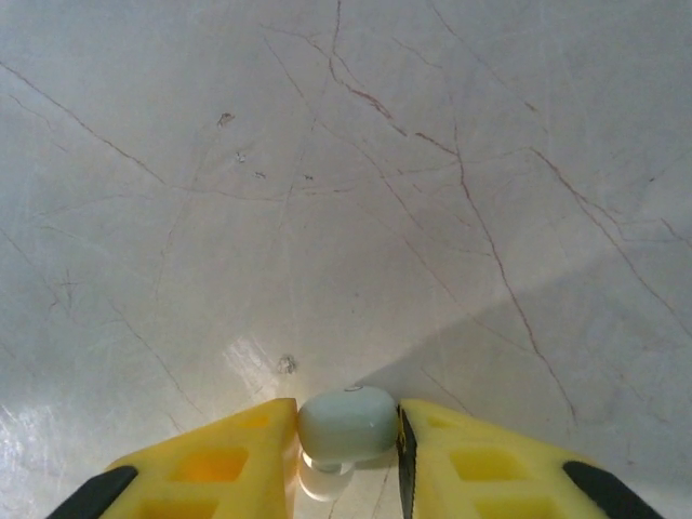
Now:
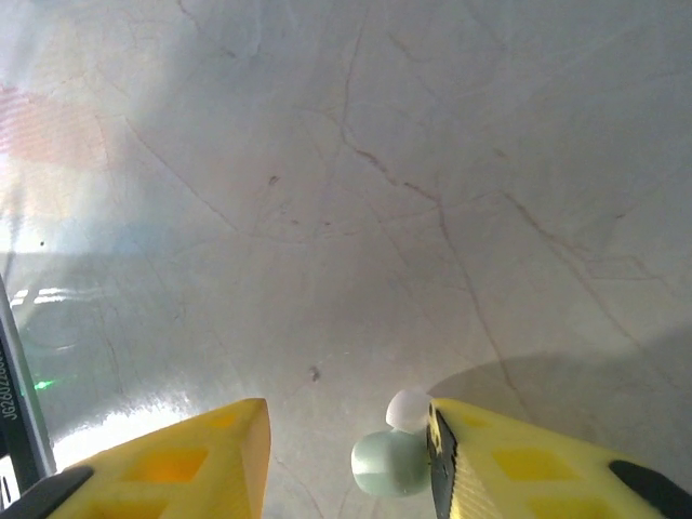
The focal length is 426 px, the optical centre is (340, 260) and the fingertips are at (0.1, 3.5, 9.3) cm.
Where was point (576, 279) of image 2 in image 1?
[608, 242]
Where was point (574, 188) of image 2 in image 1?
[609, 150]
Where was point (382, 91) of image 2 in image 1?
[387, 21]
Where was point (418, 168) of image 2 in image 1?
[434, 117]
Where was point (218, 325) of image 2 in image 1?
[133, 311]
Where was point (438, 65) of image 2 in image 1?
[460, 0]
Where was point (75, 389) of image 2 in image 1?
out of view
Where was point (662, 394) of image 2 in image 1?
[686, 349]
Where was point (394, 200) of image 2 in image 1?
[402, 152]
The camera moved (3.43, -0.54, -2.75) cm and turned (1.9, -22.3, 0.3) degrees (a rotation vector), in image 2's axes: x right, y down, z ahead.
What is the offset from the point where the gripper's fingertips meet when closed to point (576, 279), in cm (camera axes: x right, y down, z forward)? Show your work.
In image 1: (608, 242)
Lens distortion: small
Corrected for the turn = (608, 242) rotated by (-1.9, 22.3, -0.3) degrees = (936, 249)
Shift in x = 936 - 576 = 360 px
Pixels from centre = 936 - 340 = 596 px
Depth = (focal length · move right - pixels from centre · move ahead) / shift = (426 · 3.43 - 596 · (-2.75)) / 360 = (1461.18 - (-1639)) / 360 = 3100.18 / 360 = 8.6 cm
Right of the camera = (x - centre x) · depth / focal length = (576 - 340) · 8.6 / 426 = 4.8 cm
Down from the camera = (y - centre y) · depth / focal length = (279 - 260) · 8.6 / 426 = 0.4 cm
Offset = (right, down, depth) - fingertips = (4.8, 0.4, 8.6) - (0.1, 3.5, 9.3) = (4.7, -3.1, -0.7) cm
If I closed now, would that point be between the fingertips? no
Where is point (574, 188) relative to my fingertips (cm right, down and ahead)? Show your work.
In image 1: (609, 150)
Lens distortion: small
Corrected for the turn = (609, 150) rotated by (-1.9, 22.3, -0.3) degrees = (932, 116)
Shift in x = 932 - 574 = 358 px
Pixels from centre = 932 - 340 = 592 px
Depth = (focal length · move right - pixels from centre · move ahead) / shift = (426 · 3.43 - 592 · (-2.75)) / 358 = (1461.18 - (-1628)) / 358 = 3089.18 / 358 = 8.6 cm
Right of the camera = (x - centre x) · depth / focal length = (574 - 340) · 8.6 / 426 = 4.7 cm
Down from the camera = (y - centre y) · depth / focal length = (188 - 260) · 8.6 / 426 = -1.5 cm
Offset = (right, down, depth) - fingertips = (4.7, -1.5, 8.6) - (0.1, 3.5, 9.3) = (4.6, -5.0, -0.7) cm
If I closed now, would that point be between the fingertips? no
